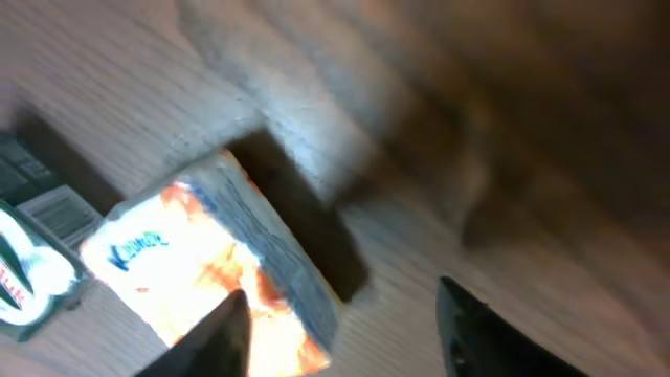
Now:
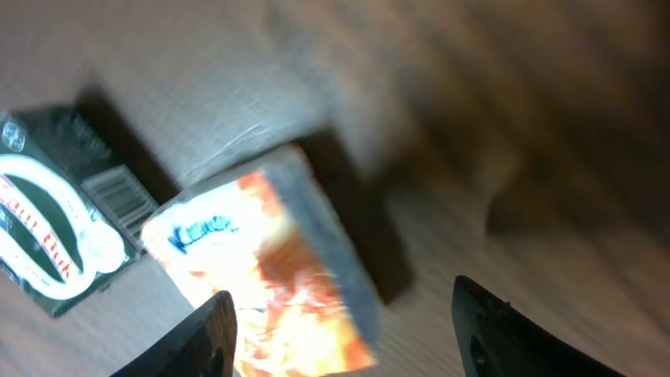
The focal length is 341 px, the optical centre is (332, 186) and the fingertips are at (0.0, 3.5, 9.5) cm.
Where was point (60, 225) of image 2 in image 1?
[5, 252]
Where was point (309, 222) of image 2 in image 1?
[240, 229]
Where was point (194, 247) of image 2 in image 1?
[133, 264]
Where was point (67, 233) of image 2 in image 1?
[12, 258]
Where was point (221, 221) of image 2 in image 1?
[151, 236]
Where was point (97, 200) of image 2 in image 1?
[34, 223]
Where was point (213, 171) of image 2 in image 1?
[153, 181]
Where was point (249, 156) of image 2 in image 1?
[186, 163]
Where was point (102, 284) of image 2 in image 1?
[61, 304]
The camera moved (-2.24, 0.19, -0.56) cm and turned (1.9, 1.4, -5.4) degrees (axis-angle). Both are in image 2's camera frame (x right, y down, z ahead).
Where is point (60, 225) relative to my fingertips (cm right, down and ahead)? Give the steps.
Match in image 1: (5, 252)
Lens distortion: small
With the camera's turn undone = (5, 252) rotated by (-1.9, -1.4, 5.4) degrees = (-19, 233)
Shift in x = -19 - 60 = -79 px
Pixels from centre = -19 - 332 = -351 px
Depth = (focal length * move right - pixels from centre * move ahead) / shift = (341 * (-2.24) - (-351) * (-0.56)) / (-79) = (-763.84 - 196.56) / (-79) = -960.4 / (-79) = 12.2 cm
Right of the camera ~ -9.9 cm
Down from the camera ~ 1.4 cm
Offset = (right, down, depth) - fingertips = (-9.9, 1.4, 12.2) - (0.0, 3.5, 9.5) = (-9.9, -2.1, 2.7) cm
If I closed now, would that point be between the fingertips? no
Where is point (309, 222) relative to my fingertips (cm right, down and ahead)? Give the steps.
Match in image 1: (240, 229)
Lens distortion: small
With the camera's turn undone = (240, 229) rotated by (-1.9, -1.4, 5.4) degrees = (226, 232)
Shift in x = 226 - 309 = -83 px
Pixels from centre = 226 - 332 = -106 px
Depth = (focal length * move right - pixels from centre * move ahead) / shift = (341 * (-2.24) - (-106) * (-0.56)) / (-83) = (-763.84 - 59.36) / (-83) = -823.2 / (-83) = 9.9 cm
Right of the camera = (x - centre x) * depth / focal length = (309 - 332) * 9.9 / 341 = -0.7 cm
Down from the camera = (y - centre y) * depth / focal length = (222 - 186) * 9.9 / 341 = 1.0 cm
Offset = (right, down, depth) - fingertips = (-0.7, 1.0, 9.9) - (0.0, 3.5, 9.5) = (-0.7, -2.5, 0.4) cm
If I closed now, would that point be between the fingertips? no
